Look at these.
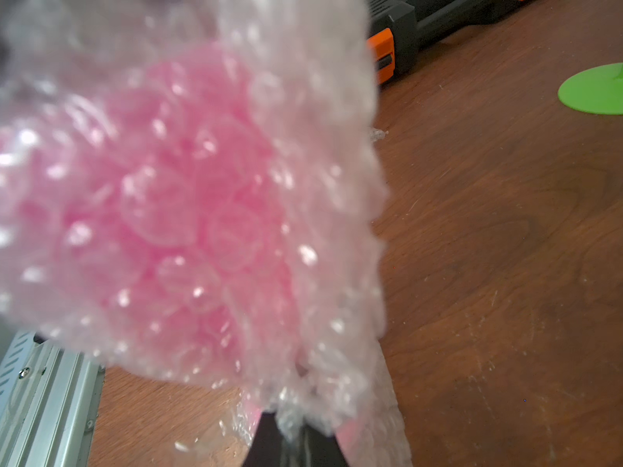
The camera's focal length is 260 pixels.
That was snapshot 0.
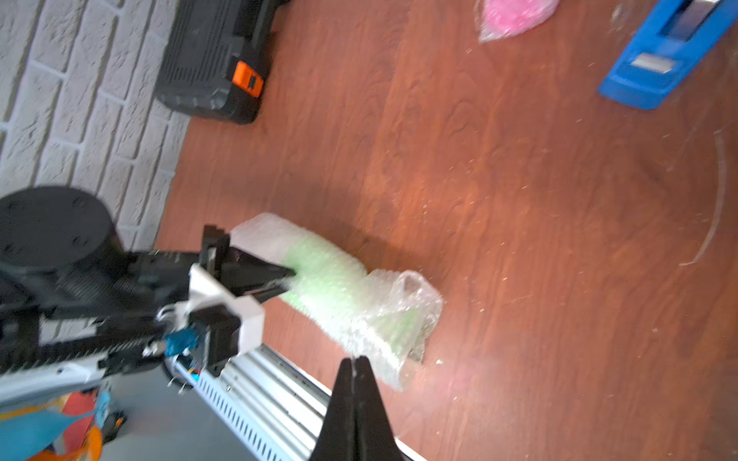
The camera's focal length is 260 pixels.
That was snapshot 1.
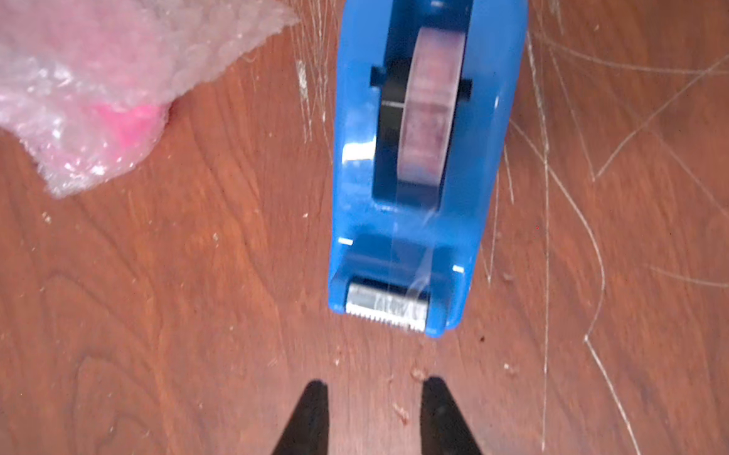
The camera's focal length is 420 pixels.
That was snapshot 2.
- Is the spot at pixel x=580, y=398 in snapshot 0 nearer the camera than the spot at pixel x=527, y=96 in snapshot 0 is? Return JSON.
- {"result": true}
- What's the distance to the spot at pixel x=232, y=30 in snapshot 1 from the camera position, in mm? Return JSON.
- {"result_mm": 460}
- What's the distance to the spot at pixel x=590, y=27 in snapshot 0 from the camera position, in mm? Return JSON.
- {"result_mm": 266}
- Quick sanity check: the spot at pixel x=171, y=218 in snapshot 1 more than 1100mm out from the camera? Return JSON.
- {"result": false}
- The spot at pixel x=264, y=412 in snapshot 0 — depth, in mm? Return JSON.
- {"result_mm": 76}
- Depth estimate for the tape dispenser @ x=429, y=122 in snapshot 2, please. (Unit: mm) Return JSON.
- {"result_mm": 110}
